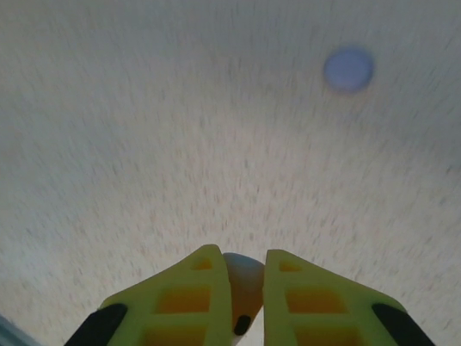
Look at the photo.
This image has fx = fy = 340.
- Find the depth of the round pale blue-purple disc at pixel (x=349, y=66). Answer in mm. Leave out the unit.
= 361
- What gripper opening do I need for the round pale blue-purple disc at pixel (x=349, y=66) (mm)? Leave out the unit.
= 51
